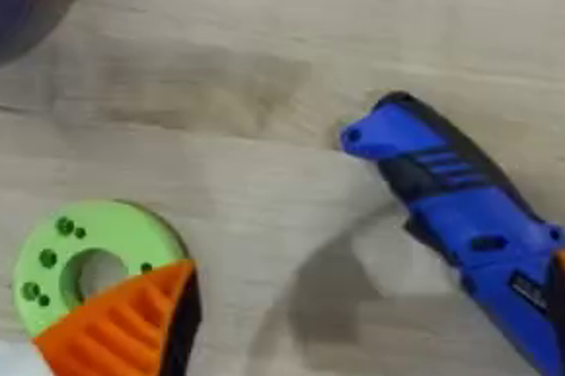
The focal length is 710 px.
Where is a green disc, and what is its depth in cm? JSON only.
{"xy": [115, 228], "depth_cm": 37.2}
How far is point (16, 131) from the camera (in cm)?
39.6
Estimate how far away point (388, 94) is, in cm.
38.7
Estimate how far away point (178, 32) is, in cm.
39.2
